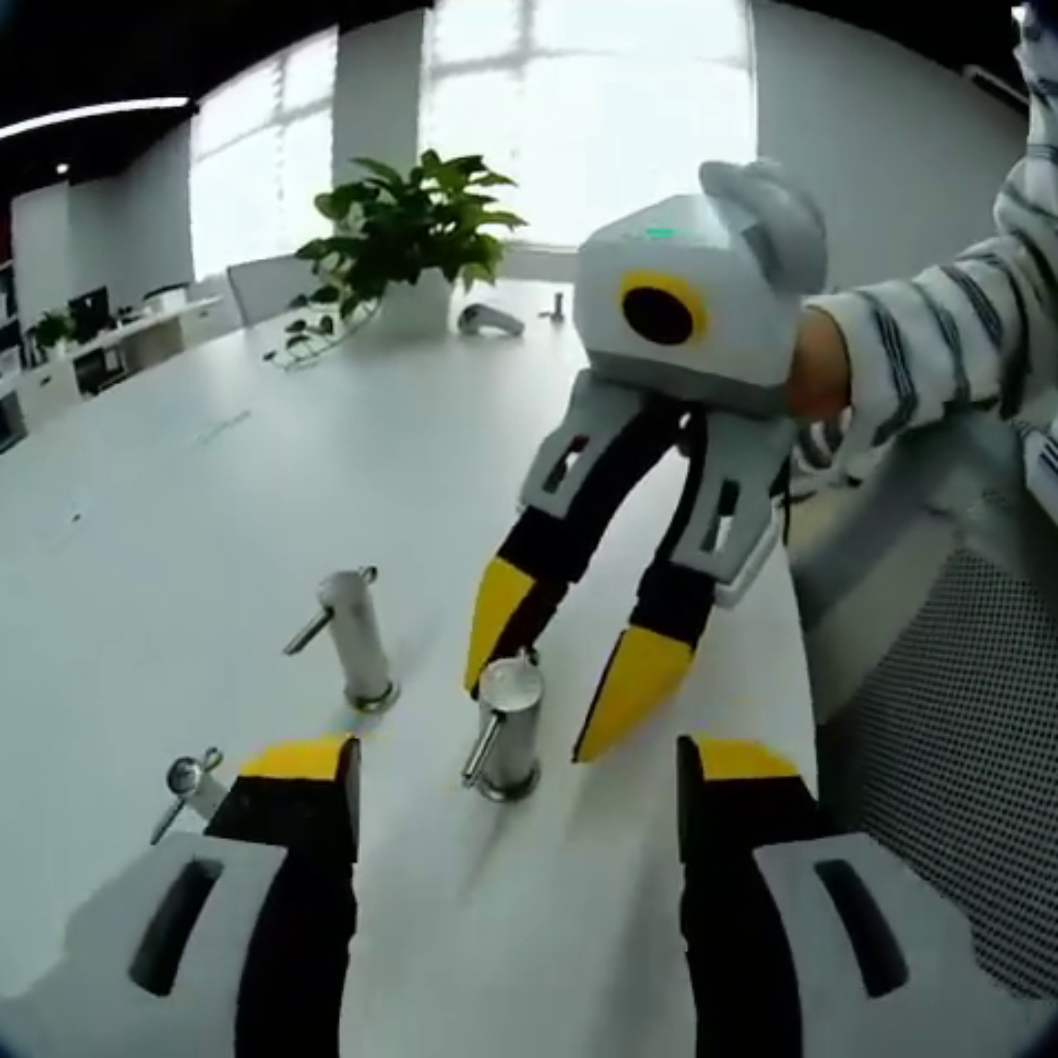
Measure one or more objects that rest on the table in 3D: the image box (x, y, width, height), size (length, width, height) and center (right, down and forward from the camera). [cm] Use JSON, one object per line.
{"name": "silver metal cylinder", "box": [461, 654, 82, 149], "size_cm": [2.6, 2.0, 6.6], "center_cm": [-0.9, 7.5, 15.0]}
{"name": "silver metal cylinder", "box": [319, 570, 78, 142], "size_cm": [2.0, 1.8, 6.7], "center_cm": [-6.9, 5.0, 17.8]}

